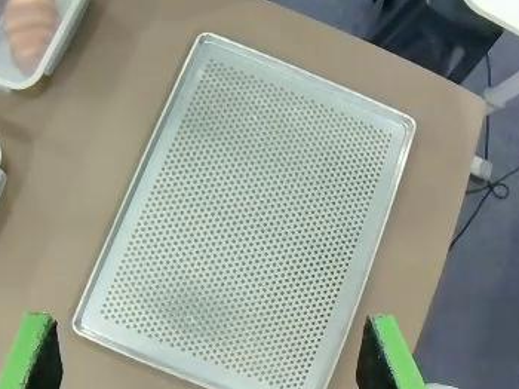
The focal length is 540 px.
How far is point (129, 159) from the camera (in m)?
0.651
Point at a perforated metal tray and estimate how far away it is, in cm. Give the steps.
Pixel: (230, 275)
Opposite edges: (189, 379), (314, 76)
Size in the image = √((314 − 189)² + (379 − 76)²) = 328 px
Actual size ≈ 40.8 cm
Distance = focal length × actual size / size in the image = 540 × 40.8 / 328 = 67.2 cm
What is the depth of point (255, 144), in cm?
66.1
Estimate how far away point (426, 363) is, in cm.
147.5
